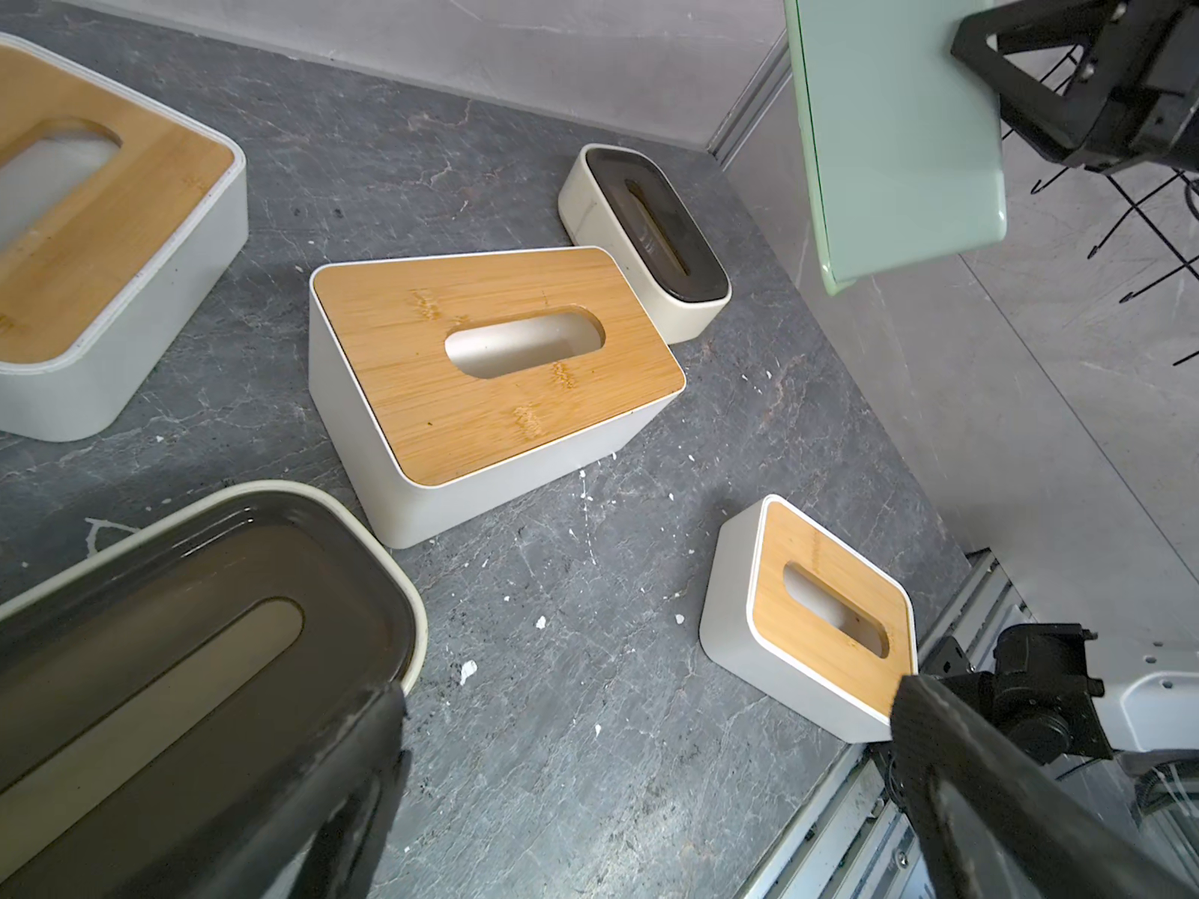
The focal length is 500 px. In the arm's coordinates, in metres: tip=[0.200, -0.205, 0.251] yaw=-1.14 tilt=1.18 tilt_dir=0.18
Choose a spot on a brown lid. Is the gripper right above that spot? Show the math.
Brown lid: at (168, 622)
Spot straight below the gripper: (417, 793)
Offset right in the picture ≈ -0.115 m
Offset up in the picture ≈ 0.045 m
Picture right, in the arm's axes = (cos(yaw), sin(yaw)) = (cos(-1.14), sin(-1.14)) = (0.418, -0.909)
Picture up, in the arm's axes = (-sin(yaw), cos(yaw)) = (0.909, 0.418)
Move = offset right × picture right + offset up × picture up = -0.115 × (0.418, -0.909) + 0.045 × (0.909, 0.418) = (-0.007, 0.123) m
Target = tip + move = (0.200, -0.205) + (-0.007, 0.123) = (0.193, -0.082) m
Length of the move = √((-0.007)² + 0.123²) = 0.123 m
Lined up (within 0.02 m)? 0.123 ≥ 0.02, so no
